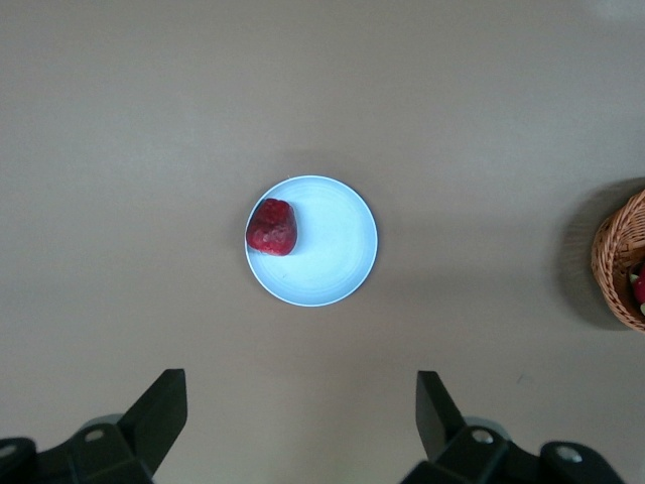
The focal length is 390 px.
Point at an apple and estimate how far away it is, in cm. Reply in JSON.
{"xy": [271, 228], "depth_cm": 51.7}
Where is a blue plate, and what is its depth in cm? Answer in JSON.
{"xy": [329, 247], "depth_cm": 60.9}
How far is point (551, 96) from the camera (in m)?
0.592
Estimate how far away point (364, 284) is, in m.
0.629
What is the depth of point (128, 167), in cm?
58.6
